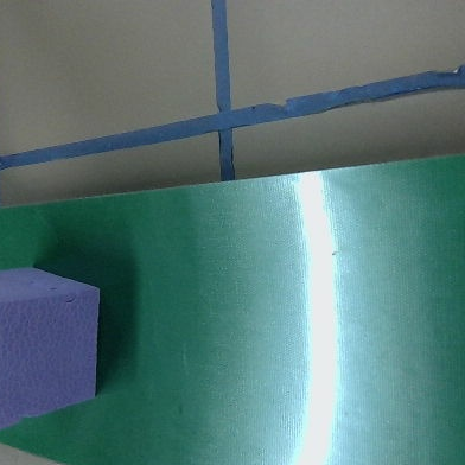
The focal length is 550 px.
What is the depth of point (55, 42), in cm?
38.2
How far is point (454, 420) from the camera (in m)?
0.19
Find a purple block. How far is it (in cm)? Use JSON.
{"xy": [10, 335], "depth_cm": 24.8}
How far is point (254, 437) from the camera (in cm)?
23.6
